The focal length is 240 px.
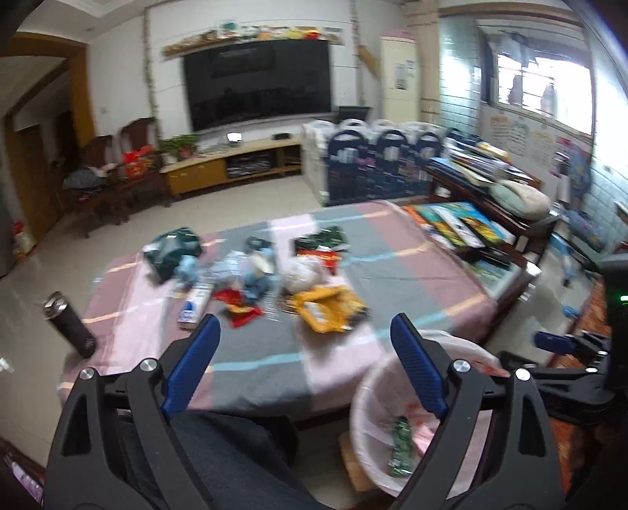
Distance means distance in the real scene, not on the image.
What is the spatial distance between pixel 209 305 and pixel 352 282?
307mm

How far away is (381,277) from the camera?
19.88 inches

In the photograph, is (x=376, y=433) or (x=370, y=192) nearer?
(x=376, y=433)

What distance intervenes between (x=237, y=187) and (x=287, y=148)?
2.174 ft

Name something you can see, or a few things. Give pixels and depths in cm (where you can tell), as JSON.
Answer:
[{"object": "white box", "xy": [194, 304], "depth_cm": 44.9}, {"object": "yellow bag", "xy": [329, 309], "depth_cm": 38.8}, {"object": "dark flask", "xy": [68, 323]}, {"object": "red wrapper", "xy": [239, 309], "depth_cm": 43.7}, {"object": "clear bag", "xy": [302, 272]}, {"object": "checked tablecloth", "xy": [353, 258], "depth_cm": 56.4}]

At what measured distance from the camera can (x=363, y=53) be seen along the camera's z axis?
7.128 feet

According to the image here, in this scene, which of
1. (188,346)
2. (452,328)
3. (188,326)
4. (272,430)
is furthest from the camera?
(188,326)

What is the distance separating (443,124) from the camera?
2425 millimetres

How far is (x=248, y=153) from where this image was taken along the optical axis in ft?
7.418

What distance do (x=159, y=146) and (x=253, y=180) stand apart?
1.213m

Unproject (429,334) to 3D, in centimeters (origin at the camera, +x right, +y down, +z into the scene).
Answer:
(21.6, 14.2, 35.7)

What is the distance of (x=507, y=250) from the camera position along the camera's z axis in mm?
538

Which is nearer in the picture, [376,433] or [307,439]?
[376,433]

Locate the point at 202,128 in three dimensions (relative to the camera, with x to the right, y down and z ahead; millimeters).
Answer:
(-1123, -1376, 2258)

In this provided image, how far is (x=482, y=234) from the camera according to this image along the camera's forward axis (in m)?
0.566

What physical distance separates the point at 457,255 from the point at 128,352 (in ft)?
2.614

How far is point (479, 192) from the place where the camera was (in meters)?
0.666

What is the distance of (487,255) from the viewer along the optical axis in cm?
50.8
